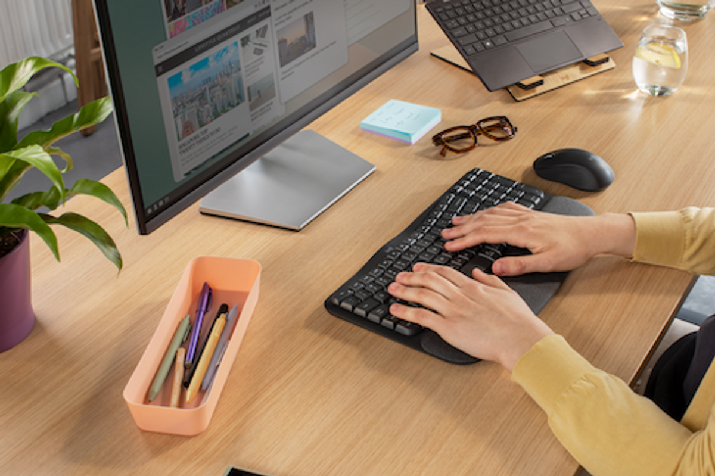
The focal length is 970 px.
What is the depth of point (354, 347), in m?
1.210
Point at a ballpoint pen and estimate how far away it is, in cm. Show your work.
Position in the image: (205, 358)
Opposite edges: (187, 403), (224, 314)
Apparent size = √((224 - 187)² + (403 - 314)²) = 96 px
Physical size ≈ 11.7 cm
Depth = focal length · physical size / apparent size = 970 · 11.7 / 96 = 118.2 cm
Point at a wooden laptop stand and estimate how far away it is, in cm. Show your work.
Position in the image: (538, 81)
Opposite edges: (429, 52), (612, 68)
Apparent size = √((612 - 429)² + (68 - 52)²) = 184 px
Physical size ≈ 33.2 cm
Depth = focal length · physical size / apparent size = 970 · 33.2 / 184 = 175.0 cm
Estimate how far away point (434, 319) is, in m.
1.202
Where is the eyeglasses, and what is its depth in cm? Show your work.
Position in the image: (471, 134)
Opposite edges: (432, 143), (512, 125)
Apparent size = √((512 - 432)² + (143 - 125)²) = 82 px
Physical size ≈ 13.3 cm
Depth = focal length · physical size / apparent size = 970 · 13.3 / 82 = 157.3 cm
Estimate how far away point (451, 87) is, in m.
1.737
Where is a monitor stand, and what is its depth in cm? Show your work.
Position in the image: (289, 183)
Opposite edges: (200, 211), (361, 158)
Apparent size = √((361 - 200)² + (211 - 158)²) = 169 px
Physical size ≈ 25.6 cm
Depth = focal length · physical size / apparent size = 970 · 25.6 / 169 = 146.9 cm
